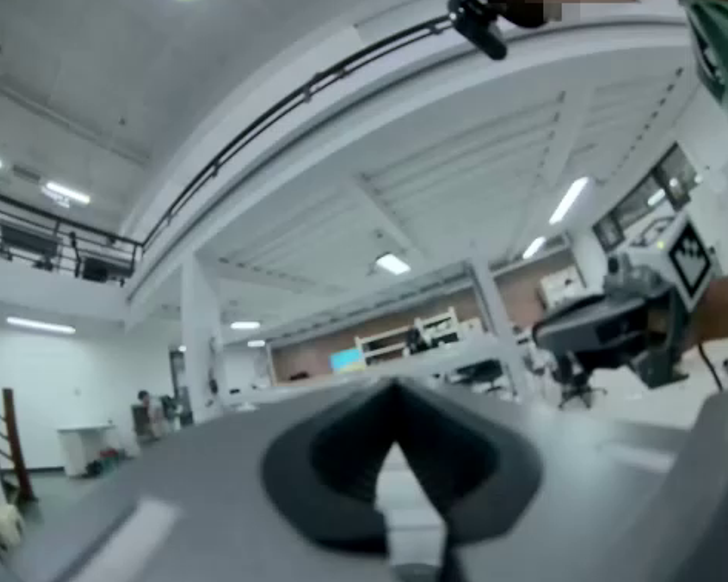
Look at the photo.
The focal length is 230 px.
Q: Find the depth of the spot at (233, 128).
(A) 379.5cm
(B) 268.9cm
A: (B) 268.9cm
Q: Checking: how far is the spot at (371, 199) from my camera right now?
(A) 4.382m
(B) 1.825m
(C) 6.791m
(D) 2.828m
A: (B) 1.825m
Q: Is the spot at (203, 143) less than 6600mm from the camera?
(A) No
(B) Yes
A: (B) Yes
